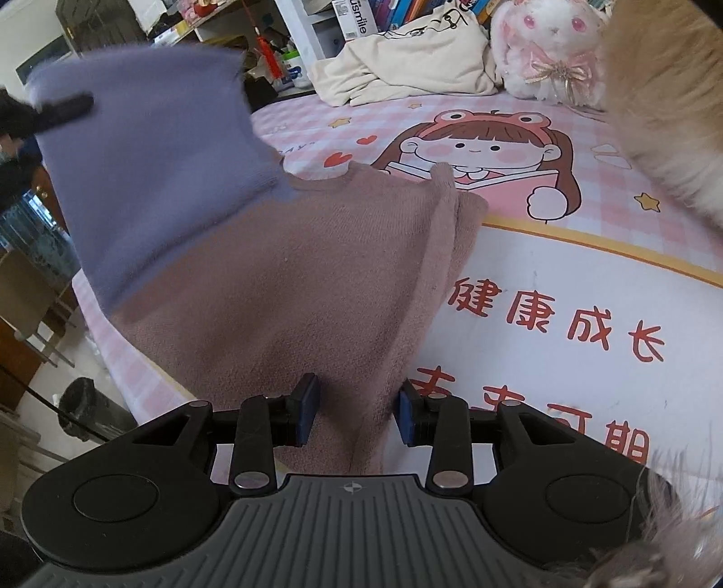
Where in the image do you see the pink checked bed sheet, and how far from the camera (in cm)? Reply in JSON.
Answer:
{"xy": [565, 272], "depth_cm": 17.6}

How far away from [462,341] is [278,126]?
51.3 cm

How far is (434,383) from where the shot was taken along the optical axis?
0.536 feet

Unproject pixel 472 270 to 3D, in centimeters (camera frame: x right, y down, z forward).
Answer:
(7.6, -2.0, 20.0)

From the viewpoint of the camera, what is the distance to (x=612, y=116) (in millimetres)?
266

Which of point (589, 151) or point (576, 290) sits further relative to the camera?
point (589, 151)

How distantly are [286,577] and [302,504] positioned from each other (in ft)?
0.055

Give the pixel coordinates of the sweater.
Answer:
(294, 294)

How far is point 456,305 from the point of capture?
188 millimetres

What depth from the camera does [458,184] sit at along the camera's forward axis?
0.260 m

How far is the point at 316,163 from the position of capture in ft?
1.198

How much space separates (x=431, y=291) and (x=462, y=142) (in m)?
0.219

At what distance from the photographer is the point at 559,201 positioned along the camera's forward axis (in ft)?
0.698

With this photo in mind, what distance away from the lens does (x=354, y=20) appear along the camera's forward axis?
1.435 feet

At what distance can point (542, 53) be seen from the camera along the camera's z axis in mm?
269

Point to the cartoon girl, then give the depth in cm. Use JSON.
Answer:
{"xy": [475, 149], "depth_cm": 28.8}

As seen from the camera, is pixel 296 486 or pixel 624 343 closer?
pixel 296 486

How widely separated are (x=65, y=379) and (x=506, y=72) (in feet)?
8.376

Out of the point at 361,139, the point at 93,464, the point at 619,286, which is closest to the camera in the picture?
the point at 93,464

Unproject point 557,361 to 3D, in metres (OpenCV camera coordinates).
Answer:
(0.105, 0.030, 0.147)
